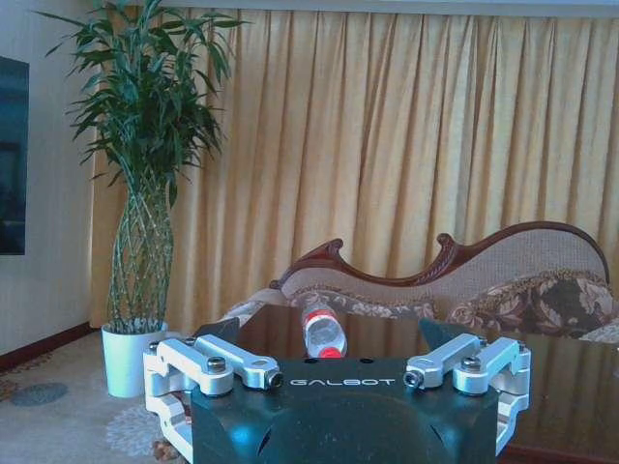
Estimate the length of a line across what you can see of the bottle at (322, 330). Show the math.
Actual size ≈ 6.0 cm
Opposite edges: (304, 333), (342, 328)
Size in pixels = √((342 − 304)² + (333 − 328)²) = 38 px
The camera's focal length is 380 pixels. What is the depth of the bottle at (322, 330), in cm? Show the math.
Distance = focal length × actual size ÷ size in pixels = 380 × 6.0 ÷ 38 = 60.0 cm
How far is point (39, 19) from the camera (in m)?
2.149
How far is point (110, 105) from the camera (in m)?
1.827
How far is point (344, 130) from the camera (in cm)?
250.9
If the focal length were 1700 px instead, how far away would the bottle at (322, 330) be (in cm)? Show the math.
Distance = focal length × actual size ÷ size in pixels = 1700 × 6.0 ÷ 38 = 268.4 cm
